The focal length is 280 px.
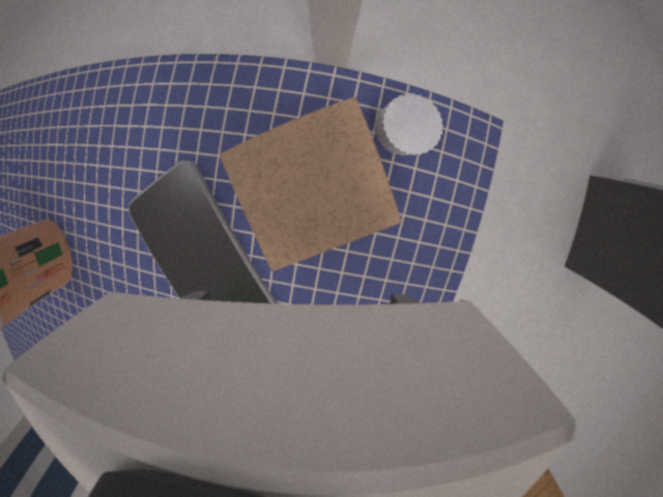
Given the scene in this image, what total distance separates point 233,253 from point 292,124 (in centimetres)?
10.2

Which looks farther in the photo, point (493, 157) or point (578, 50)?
point (578, 50)

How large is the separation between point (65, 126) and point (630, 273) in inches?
52.67

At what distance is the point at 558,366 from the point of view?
109.7 cm

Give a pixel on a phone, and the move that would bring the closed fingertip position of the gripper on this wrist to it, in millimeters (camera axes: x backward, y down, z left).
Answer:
(195, 238), offset (-60, -32, 85)

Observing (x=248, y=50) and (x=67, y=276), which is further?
(x=248, y=50)

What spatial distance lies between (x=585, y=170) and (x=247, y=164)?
4.222ft

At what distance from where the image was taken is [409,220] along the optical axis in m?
0.199

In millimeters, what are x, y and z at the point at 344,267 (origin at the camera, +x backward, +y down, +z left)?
(-210, 14, -10)

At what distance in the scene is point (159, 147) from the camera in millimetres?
177

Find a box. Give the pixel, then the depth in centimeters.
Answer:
[312,184], 15.1 centimeters

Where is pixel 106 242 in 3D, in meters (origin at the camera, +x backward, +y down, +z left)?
(-0.199, -0.005, 0.205)

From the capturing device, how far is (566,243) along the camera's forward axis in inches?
34.57

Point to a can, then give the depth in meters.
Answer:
(31, 266), 0.144 meters

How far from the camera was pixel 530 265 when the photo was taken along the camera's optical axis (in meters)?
0.901

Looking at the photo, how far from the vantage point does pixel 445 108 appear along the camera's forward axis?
0.174m

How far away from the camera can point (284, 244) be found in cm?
16.1

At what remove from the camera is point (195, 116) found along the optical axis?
0.565 ft

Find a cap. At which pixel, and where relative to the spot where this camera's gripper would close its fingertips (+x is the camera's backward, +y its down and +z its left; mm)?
(409,125), offset (-22, -98, -63)

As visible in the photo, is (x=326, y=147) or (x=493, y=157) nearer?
(x=326, y=147)

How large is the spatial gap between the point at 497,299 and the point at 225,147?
42.36 inches
